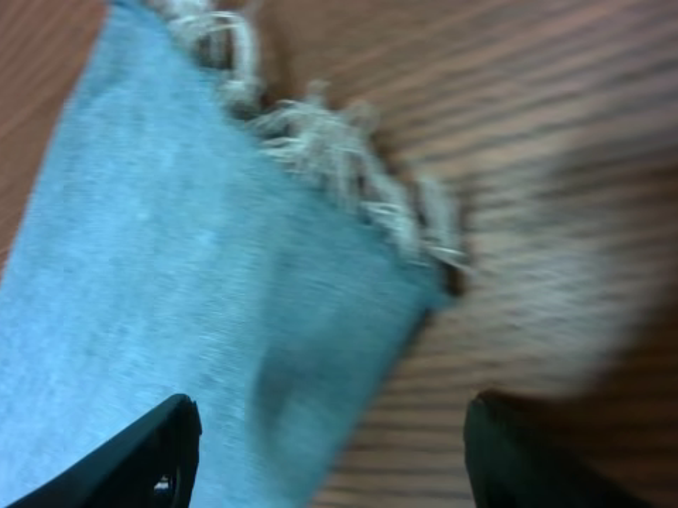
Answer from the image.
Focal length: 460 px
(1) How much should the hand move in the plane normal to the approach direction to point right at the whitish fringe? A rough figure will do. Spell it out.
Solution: Left zero centimetres, then up five centimetres
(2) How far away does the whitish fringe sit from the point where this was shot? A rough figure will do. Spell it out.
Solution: Twelve centimetres
